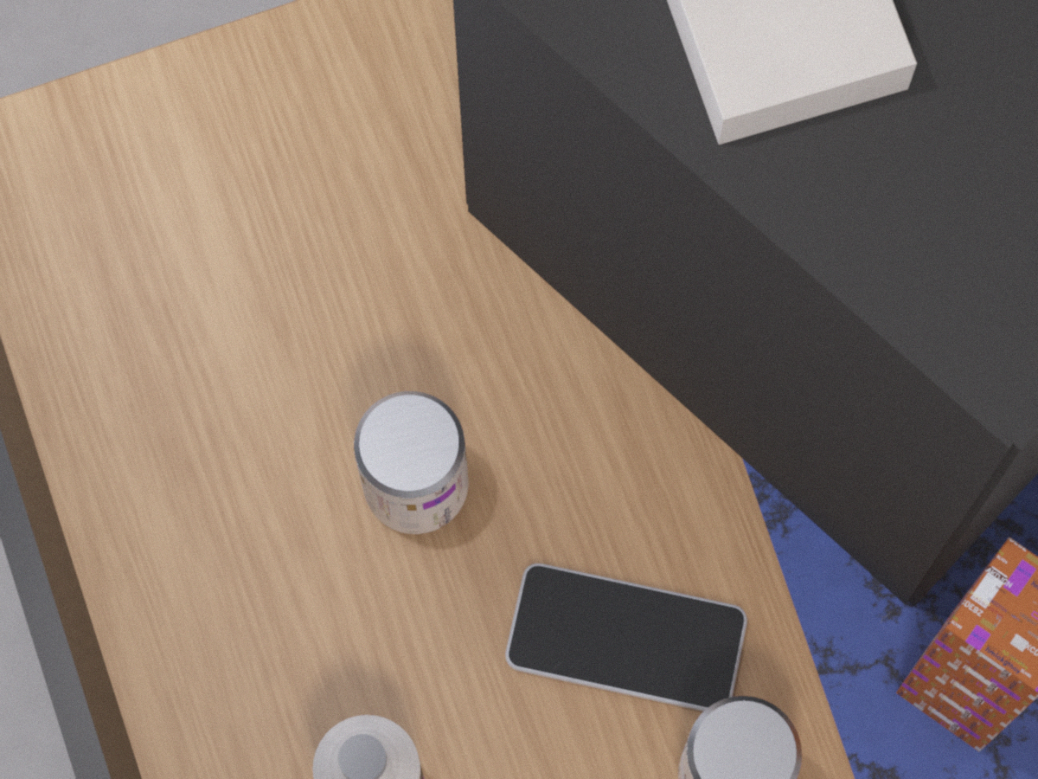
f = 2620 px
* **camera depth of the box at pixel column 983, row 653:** 1.58 m
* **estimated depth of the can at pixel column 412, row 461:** 1.74 m
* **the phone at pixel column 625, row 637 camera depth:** 1.81 m
